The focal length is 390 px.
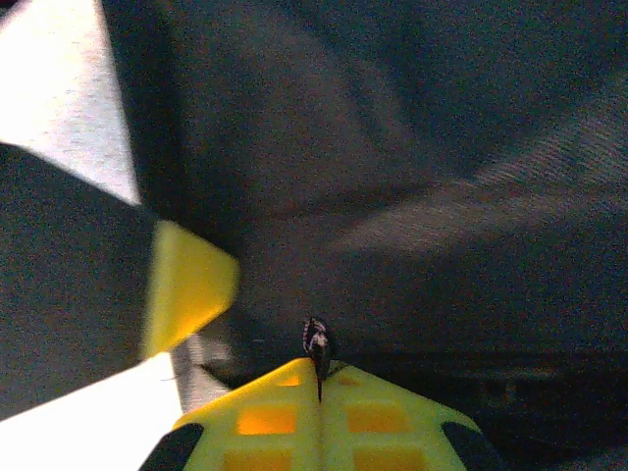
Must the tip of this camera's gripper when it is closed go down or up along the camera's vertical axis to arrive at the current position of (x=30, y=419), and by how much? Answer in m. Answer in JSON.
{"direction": "down", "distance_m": 0.074}

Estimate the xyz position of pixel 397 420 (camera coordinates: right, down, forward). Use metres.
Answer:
(0.015, 0.033, 0.070)

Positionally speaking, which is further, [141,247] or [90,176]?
[90,176]

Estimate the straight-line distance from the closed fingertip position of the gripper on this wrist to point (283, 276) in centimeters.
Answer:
6.4

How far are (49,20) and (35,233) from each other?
0.850 ft

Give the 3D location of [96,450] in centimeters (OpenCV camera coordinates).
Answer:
(-12.6, 12.2, 21.9)

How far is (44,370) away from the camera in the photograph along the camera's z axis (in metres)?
0.081

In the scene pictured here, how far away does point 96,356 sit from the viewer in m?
0.087

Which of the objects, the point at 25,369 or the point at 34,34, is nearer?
the point at 25,369

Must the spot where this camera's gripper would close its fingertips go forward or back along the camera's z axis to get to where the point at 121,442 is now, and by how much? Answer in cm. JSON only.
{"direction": "forward", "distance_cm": 12.4}

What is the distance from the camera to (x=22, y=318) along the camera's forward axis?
79 millimetres

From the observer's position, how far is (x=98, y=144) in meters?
0.239

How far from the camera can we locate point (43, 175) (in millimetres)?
79

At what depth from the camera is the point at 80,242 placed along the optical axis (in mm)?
84

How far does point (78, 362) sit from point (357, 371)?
0.062m

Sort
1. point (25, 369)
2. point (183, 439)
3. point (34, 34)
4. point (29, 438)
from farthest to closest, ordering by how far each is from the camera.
point (34, 34) > point (29, 438) > point (25, 369) > point (183, 439)

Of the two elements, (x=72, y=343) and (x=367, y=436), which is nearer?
(x=367, y=436)

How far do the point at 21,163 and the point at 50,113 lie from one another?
21.6 centimetres

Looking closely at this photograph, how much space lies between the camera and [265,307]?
6.00 inches

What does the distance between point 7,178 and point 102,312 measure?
3.4 cm

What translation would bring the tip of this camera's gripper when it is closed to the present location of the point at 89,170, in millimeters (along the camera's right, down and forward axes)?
(-143, -78, 145)

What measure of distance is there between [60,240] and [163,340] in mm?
33

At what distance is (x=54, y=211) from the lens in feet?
0.265

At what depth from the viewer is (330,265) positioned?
148mm

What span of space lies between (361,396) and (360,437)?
0.011 m

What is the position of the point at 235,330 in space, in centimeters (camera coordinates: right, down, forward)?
(-3.2, 3.6, 15.4)

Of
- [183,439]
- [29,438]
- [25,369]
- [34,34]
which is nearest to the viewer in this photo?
[183,439]
